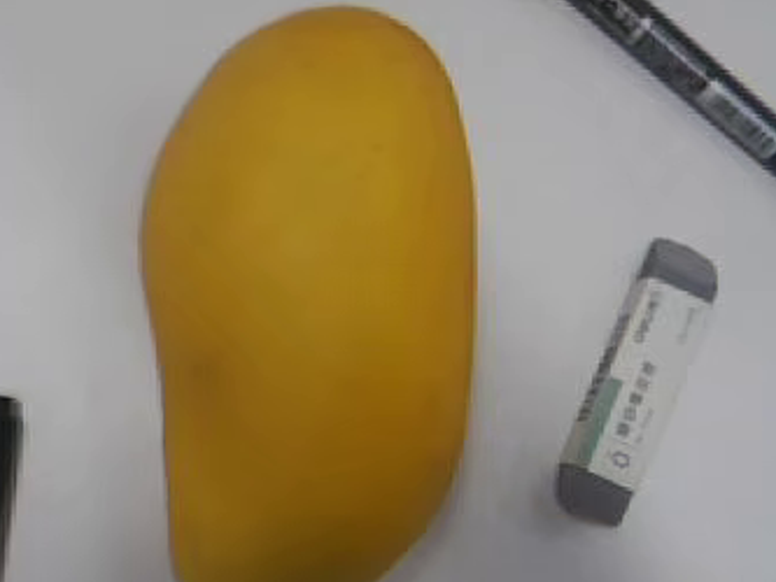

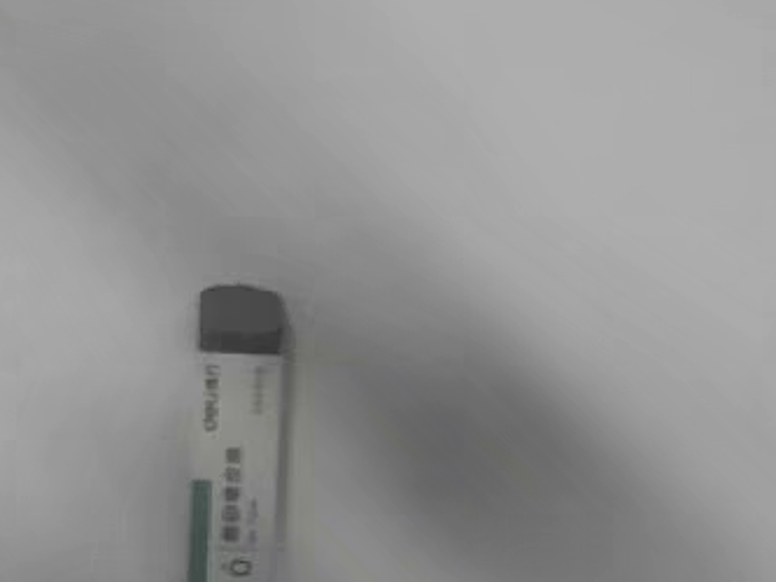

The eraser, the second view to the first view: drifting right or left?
right

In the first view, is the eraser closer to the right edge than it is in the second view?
yes

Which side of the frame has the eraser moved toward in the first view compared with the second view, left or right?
right

